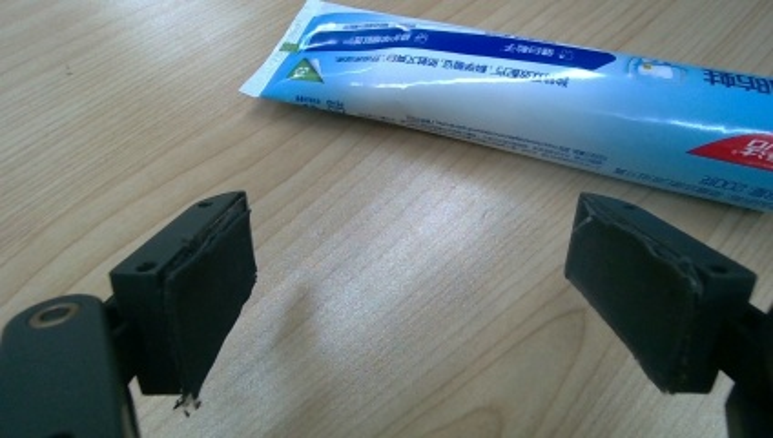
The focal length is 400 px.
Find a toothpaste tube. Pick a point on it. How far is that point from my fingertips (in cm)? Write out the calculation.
Where the fingertips would meet: pixel (421, 226), depth ~ 11.2 cm
Toothpaste tube: pixel (653, 123), depth ~ 11.4 cm
Ahead = object depth - fingertip depth = 11.4 - 11.2 = 0.2 cm
Right of the fingertips ~ 6.8 cm
Down from the fingertips ~ -3.0 cm
Distance = sqrt(ahead**2 + right**2 + down**2) = sqrt(0.2**2 + 6.8**2 + (-3.0)**2) = 7.4 cm
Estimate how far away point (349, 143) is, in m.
0.15
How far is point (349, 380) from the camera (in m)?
0.12
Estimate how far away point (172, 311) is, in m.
0.07
